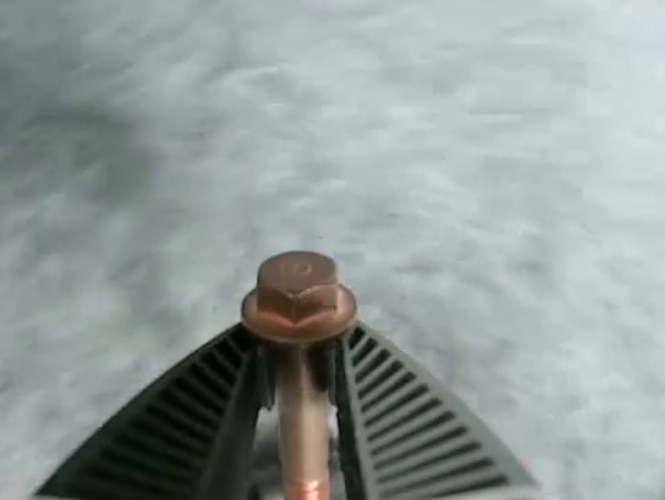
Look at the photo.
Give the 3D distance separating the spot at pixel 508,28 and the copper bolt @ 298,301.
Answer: roughly 18.3 cm
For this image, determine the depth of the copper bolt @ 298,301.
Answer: roughly 11.5 cm
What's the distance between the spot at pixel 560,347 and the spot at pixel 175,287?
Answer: roughly 16.2 cm
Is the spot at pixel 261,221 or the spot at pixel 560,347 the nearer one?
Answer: the spot at pixel 261,221
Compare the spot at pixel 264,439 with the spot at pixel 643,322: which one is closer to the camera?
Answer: the spot at pixel 264,439
